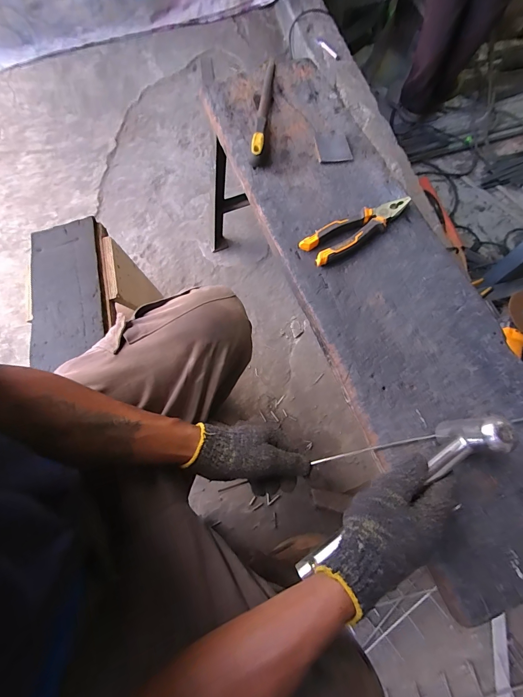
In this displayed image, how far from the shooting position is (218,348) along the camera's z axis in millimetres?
410

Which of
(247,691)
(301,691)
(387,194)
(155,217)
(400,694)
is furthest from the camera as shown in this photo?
(155,217)

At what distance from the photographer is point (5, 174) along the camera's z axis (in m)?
1.134

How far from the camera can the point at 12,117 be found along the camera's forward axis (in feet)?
4.082

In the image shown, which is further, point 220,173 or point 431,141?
point 431,141

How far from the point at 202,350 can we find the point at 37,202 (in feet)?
3.501

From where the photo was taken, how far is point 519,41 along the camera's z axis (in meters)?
1.766

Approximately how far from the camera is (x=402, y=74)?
185.2 cm

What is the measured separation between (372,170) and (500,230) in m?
1.134

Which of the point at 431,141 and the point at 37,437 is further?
the point at 431,141

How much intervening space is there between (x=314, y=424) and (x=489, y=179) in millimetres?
1403

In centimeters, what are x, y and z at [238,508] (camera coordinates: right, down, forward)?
(-5.3, 36.8, 76.8)

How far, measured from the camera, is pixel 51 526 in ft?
0.693

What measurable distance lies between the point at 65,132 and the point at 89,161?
184mm

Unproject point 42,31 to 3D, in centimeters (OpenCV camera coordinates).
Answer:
(-85.3, -123.8, 130.1)

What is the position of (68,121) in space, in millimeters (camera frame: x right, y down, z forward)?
(-706, -834, 1224)

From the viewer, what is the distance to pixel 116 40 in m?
1.442

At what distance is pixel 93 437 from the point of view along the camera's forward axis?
33.5 cm

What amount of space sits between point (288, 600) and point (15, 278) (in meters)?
1.118

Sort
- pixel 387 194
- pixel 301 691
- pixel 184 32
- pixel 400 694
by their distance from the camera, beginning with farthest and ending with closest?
pixel 184 32 → pixel 400 694 → pixel 387 194 → pixel 301 691

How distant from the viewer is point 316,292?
1.633ft

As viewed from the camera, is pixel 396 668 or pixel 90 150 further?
pixel 90 150

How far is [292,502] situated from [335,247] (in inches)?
22.87
